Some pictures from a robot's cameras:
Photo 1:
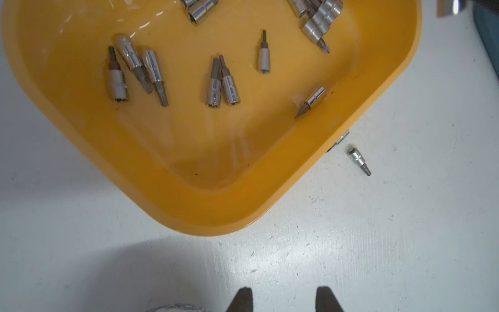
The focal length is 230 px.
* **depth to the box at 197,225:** 13.6 cm.
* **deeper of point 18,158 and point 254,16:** Point 254,16.
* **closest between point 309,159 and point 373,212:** Point 309,159.
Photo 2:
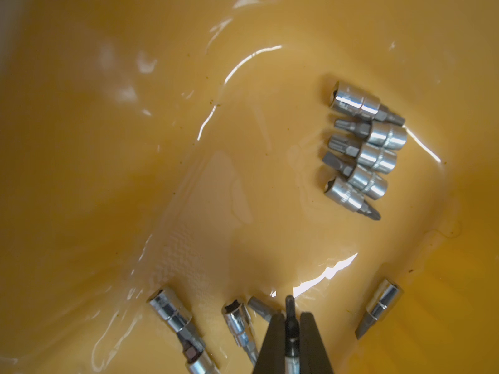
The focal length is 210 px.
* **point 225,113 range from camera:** 10.2 cm.
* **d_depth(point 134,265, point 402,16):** 4.3 cm.
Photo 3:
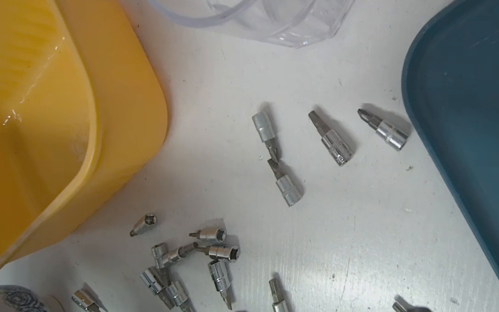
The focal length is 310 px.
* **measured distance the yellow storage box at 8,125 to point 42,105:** 6.2 cm.
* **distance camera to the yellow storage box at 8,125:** 35.6 cm.
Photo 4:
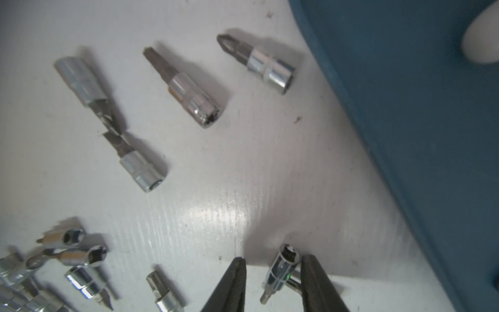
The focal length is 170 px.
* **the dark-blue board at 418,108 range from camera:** 7.2 cm.
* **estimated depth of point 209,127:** 8.5 cm.
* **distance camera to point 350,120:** 7.7 cm.
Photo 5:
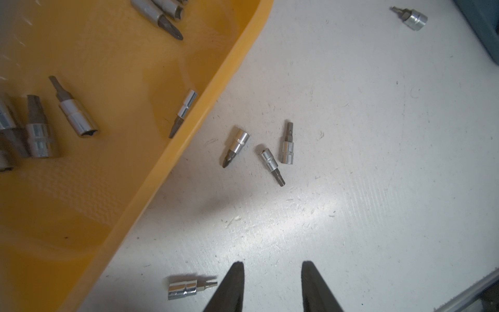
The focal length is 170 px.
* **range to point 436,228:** 20.5 cm.
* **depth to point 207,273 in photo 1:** 20.4 cm.
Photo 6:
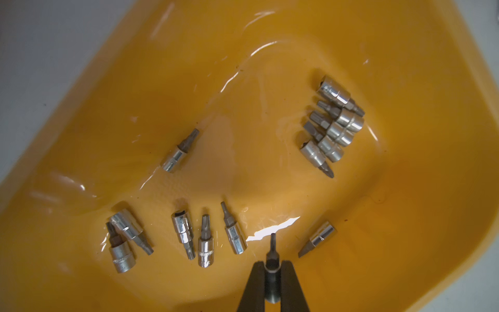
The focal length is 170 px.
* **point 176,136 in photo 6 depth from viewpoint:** 12.5 cm.
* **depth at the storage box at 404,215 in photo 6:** 11.8 cm.
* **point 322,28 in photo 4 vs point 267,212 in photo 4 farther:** Point 267,212 in photo 4.
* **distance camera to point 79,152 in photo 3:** 30.4 cm.
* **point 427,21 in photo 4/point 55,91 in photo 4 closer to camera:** Point 427,21 in photo 4.
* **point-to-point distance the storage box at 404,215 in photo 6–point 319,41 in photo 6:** 12.4 cm.
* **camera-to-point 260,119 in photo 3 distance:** 20.5 cm.
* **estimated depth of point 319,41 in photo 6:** 11.6 cm.
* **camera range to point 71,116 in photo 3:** 30.4 cm.
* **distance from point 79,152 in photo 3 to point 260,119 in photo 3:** 18.7 cm.
